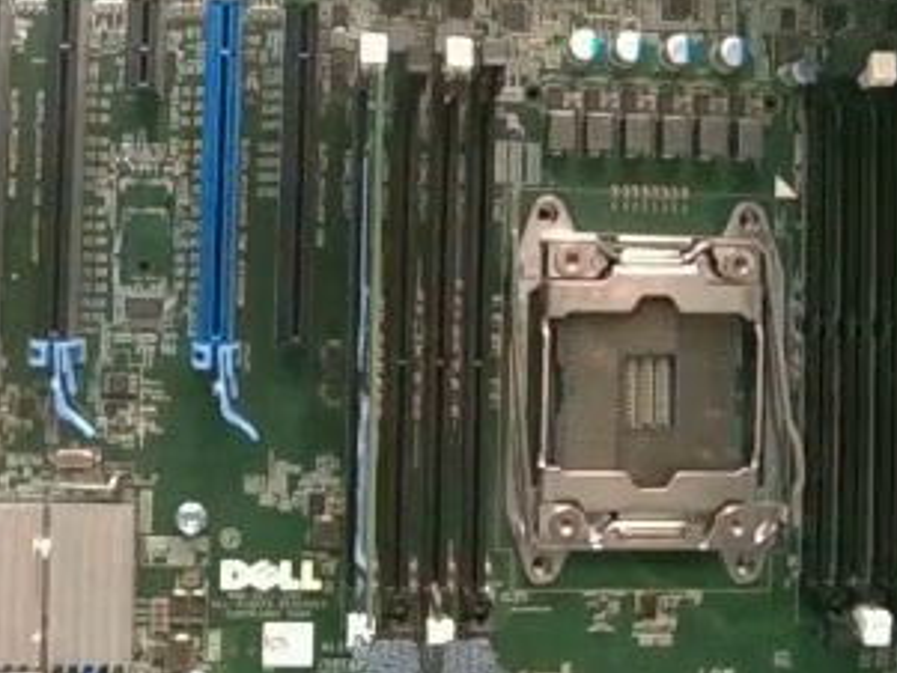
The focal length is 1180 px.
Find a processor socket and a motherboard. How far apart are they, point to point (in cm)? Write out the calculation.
Processor socket: pixel (639, 346), depth ≈ 31.8 cm
Motherboard: pixel (314, 242), depth ≈ 31.3 cm
Gap in the image plane ≈ 9.2 cm
Depth gap = 31.8 - 31.3 = 0.5 cm
Straight-line distance = √(gap in the image plane² + depth gap²) = √(9.2² + 0.5²) = 9.2 cm
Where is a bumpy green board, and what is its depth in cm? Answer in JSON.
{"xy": [663, 668], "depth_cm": 31.8}
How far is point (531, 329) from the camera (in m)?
0.317
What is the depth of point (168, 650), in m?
0.308
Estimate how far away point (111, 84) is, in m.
0.313
